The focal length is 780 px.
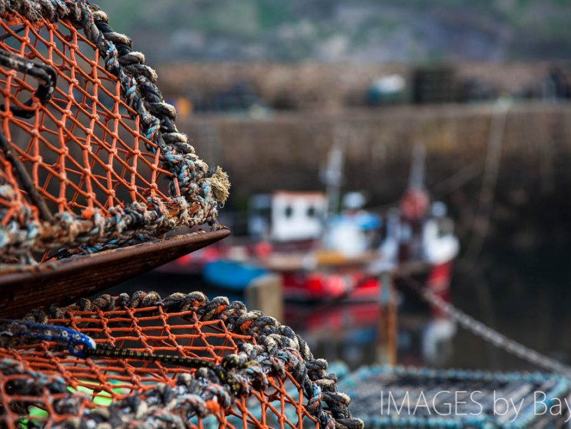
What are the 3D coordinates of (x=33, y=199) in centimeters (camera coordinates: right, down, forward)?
(-46, -3, 143)

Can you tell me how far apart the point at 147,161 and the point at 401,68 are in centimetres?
2249

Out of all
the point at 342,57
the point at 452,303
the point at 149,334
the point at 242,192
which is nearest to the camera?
the point at 149,334

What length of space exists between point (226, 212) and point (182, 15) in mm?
17992

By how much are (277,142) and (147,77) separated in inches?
689

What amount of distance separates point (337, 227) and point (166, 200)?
15.0 m

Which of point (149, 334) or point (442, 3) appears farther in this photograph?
point (442, 3)

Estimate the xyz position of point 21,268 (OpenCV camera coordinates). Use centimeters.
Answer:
(-46, 9, 135)

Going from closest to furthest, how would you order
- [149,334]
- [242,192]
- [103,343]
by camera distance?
[103,343] → [149,334] → [242,192]

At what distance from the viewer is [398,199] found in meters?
19.4

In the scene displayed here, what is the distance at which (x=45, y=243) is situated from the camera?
1.39m

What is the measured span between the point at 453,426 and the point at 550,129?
18351 mm

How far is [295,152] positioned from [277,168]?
1.90 ft

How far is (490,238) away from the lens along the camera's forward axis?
786 inches

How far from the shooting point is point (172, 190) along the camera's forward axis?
72.3 inches

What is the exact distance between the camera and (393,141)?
19.8 meters

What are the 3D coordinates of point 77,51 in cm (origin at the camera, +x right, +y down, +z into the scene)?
(-50, -39, 187)

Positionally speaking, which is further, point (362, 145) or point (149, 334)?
point (362, 145)

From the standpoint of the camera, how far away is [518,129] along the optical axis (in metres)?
20.2

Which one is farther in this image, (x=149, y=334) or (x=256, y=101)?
(x=256, y=101)

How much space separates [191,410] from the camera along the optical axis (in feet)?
4.81

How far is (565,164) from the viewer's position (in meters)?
20.4

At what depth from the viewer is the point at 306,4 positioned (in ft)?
117
